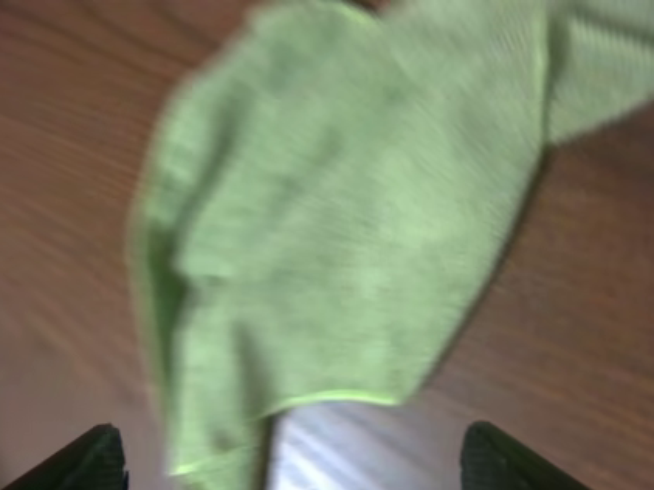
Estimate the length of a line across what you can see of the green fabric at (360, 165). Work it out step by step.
Actual size ≈ 15.6 cm
Endpoints: (230, 48), (486, 279)
Size in the image = √((486 − 230)² + (279 − 48)²) = 345 px
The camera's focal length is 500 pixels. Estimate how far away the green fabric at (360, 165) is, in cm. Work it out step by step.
Distance from the camera = focal length × actual size ÷ size in the image = 500 × 15.6 ÷ 345 = 22.6 cm
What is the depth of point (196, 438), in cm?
27.4
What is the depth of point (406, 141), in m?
0.221
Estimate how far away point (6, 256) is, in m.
0.357
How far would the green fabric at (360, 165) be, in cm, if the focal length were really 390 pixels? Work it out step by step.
Distance from the camera = focal length × actual size ÷ size in the image = 390 × 15.6 ÷ 345 = 17.6 cm
